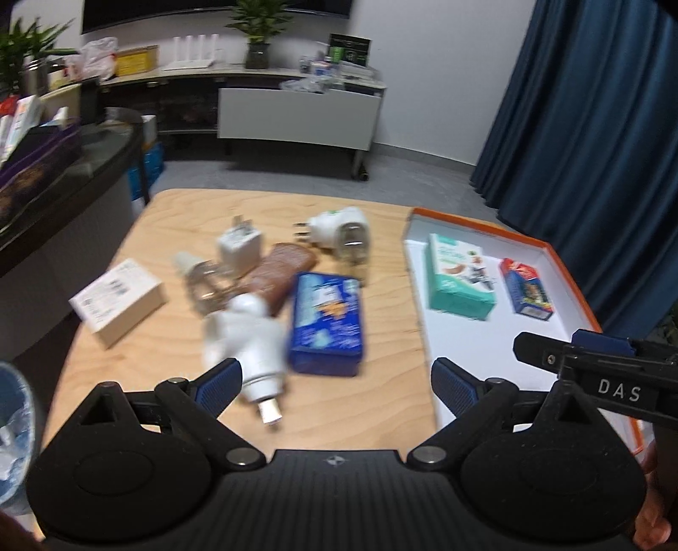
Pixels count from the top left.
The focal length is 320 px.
- does the camera sit more than 5 inches from the white charger located at column 240, row 246
a. No
b. Yes
- b. Yes
- For the cardboard box located at column 117, row 303 and the point at column 560, row 156, which is farther from the camera?
a. the point at column 560, row 156
b. the cardboard box located at column 117, row 303
- a. the point at column 560, row 156
- In three-dimensional space, how far apart are the blue tin located at column 326, row 322 and the brown tube located at column 276, row 280?
a. 5.0 inches
b. 1.3 inches
c. 2.5 inches
d. 0.7 inches
- c. 2.5 inches
- Give the depth of the white bottle located at column 250, row 343 relative to the camera.
a. 15.3 inches
b. 8.0 inches
- b. 8.0 inches
